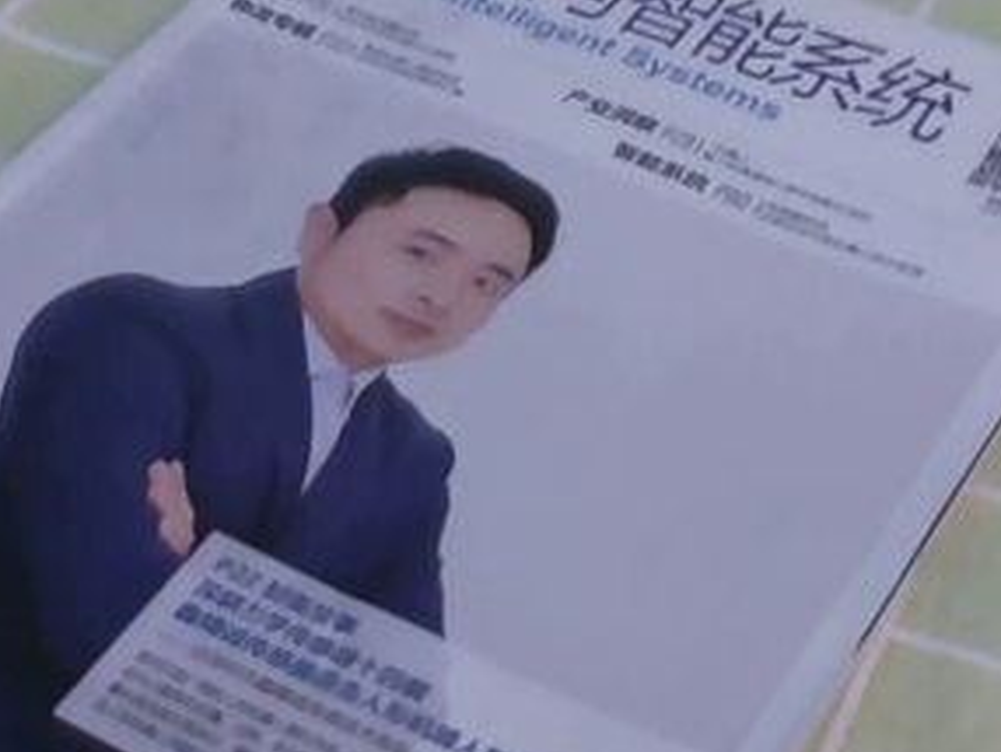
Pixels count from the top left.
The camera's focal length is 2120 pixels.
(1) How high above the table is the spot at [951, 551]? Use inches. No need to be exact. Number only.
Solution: 0
